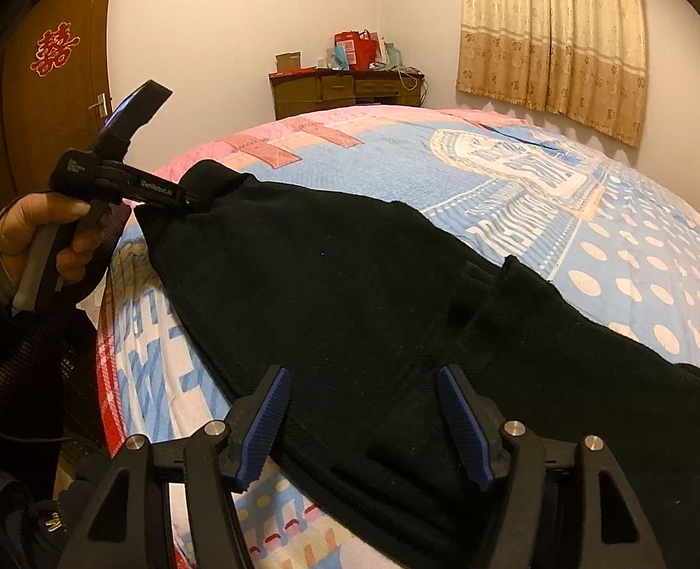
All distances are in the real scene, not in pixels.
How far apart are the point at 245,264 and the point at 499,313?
6.02 inches

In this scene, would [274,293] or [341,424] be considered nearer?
[341,424]

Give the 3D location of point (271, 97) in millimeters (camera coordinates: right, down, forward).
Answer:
(-628, -1467, 1884)

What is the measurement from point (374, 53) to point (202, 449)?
2.799 meters

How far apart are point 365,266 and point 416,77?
2578mm

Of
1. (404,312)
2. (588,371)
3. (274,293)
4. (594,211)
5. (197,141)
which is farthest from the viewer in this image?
(197,141)

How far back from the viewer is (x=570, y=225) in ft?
0.796

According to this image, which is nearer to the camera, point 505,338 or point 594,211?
point 505,338

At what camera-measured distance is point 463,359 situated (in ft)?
0.375

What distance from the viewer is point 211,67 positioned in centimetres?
146.2

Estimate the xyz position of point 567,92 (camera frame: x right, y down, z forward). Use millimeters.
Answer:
(1443, -1326, 1226)

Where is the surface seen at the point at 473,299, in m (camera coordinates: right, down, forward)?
(0.058, 0.007, 0.128)

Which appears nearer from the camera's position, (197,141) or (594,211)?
(594,211)

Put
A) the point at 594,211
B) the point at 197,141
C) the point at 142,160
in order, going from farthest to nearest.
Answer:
1. the point at 197,141
2. the point at 142,160
3. the point at 594,211

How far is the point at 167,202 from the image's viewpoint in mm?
213

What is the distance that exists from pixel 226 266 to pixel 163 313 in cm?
6.3

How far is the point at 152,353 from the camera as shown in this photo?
157 millimetres

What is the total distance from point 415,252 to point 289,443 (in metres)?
0.122

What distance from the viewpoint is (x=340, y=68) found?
1870 millimetres

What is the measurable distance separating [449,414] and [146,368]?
0.576 feet

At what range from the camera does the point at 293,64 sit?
5.550 feet

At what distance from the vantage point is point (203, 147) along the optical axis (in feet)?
1.555

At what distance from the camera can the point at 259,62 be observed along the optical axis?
5.438ft
